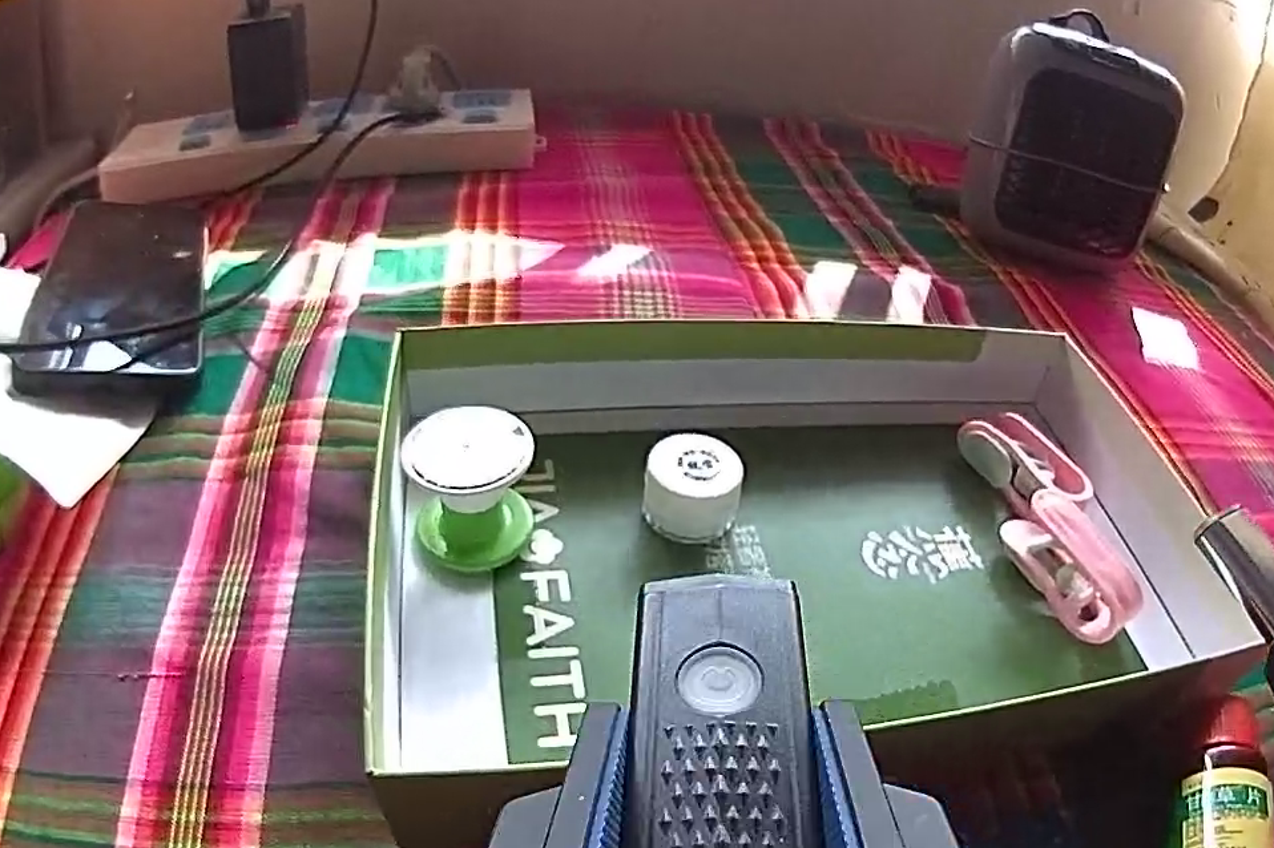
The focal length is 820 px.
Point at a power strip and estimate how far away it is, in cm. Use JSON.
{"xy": [395, 146], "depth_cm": 38.2}
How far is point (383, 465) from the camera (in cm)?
19.6
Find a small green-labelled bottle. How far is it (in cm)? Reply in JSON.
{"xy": [1226, 802], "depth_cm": 16.5}
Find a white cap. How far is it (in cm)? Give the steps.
Pixel: (693, 483)
Edges: (682, 542), (701, 433)
Span in pixels = √((701 − 682)² + (542 − 433)²) = 111 px
Real span ≈ 3.2 cm
Distance = focal length × real span / span in pixels = 820 × 3.2 / 111 = 23.6 cm
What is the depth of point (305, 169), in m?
0.37
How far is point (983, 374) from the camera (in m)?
0.30
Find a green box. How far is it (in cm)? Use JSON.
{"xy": [435, 782], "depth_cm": 14.0}
